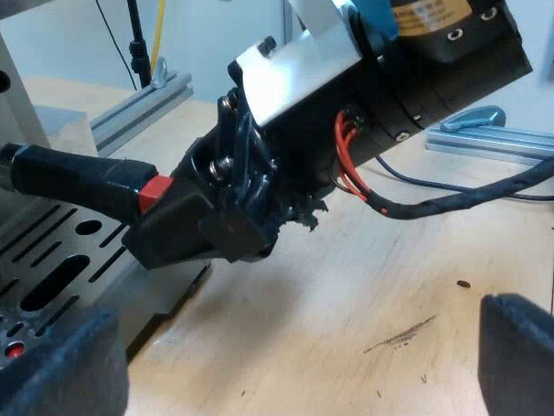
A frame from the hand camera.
Depth check: is the wooden table located at x=349, y=289 in front of the spot at x=442, y=402 from the camera's point of view? Answer: no
Could you figure out which of the spot at x=85, y=389 and the spot at x=83, y=84 is farther away? Answer: the spot at x=83, y=84
Which is closer to where the photo was taken from, the spot at x=43, y=357 or the spot at x=389, y=380? Answer: the spot at x=43, y=357
the depth at the spot at x=426, y=356? In m, please. Answer: 0.371 meters
what is distance between the spot at x=83, y=84 and the spot at x=442, y=402
In m, please. Answer: 0.661 meters
How far into the scene is the spot at x=197, y=369, counting from the camera? In m, please. Answer: 0.368 meters
What's the straight distance from the spot at x=389, y=380 over to the wooden table located at x=349, y=289? In m, please. Answer: 0.088 meters
